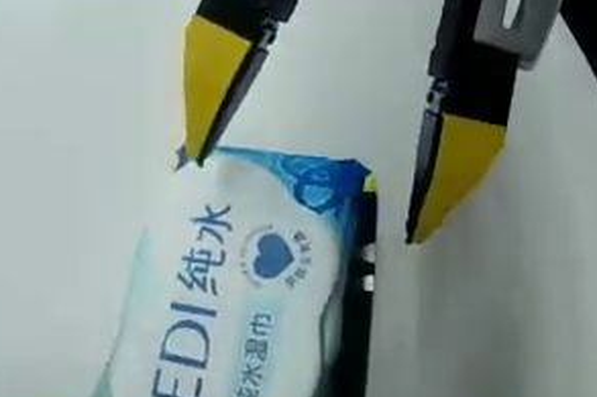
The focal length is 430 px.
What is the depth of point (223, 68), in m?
0.12
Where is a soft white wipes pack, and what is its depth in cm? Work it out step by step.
Location: (227, 345)
Endpoints: (129, 289), (340, 326)
Size in the image = sqrt((340 - 129)**2 + (326 - 289)**2) = 214 px
Actual size ~ 7.8 cm
Depth = focal length * actual size / size in the image = 430 * 7.8 / 214 = 15.7 cm
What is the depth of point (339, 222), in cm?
16.3
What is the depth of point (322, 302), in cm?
14.4
